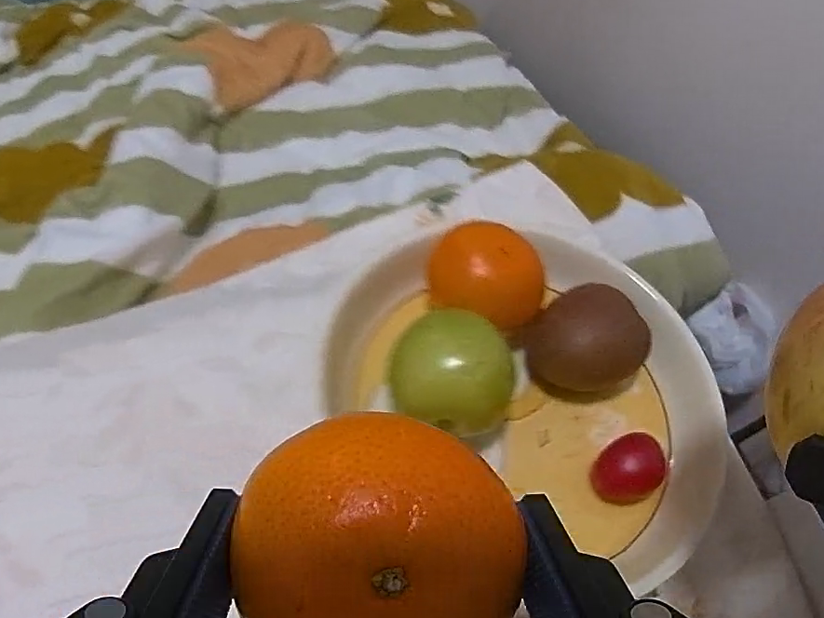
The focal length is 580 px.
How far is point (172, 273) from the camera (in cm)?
51.1
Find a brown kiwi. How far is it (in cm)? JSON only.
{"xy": [588, 339], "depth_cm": 25.2}
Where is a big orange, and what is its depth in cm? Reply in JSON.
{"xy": [376, 544], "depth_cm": 8.7}
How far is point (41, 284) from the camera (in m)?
0.435
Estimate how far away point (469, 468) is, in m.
0.101
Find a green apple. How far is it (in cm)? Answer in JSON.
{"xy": [449, 364], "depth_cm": 22.2}
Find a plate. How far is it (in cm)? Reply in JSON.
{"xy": [676, 369], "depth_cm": 27.5}
